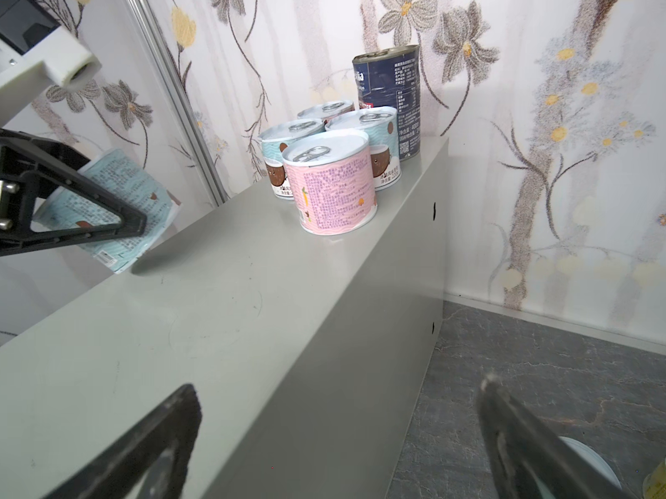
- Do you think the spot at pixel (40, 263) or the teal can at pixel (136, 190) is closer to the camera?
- the teal can at pixel (136, 190)
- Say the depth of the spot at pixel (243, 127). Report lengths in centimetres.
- 71.5 cm
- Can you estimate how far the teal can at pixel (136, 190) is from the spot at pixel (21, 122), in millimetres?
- 558 mm
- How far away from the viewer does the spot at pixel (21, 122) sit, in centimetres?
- 53.5 cm
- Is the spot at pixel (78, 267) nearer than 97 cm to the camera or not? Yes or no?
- yes
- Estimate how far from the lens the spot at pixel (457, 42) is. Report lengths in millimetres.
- 414 mm
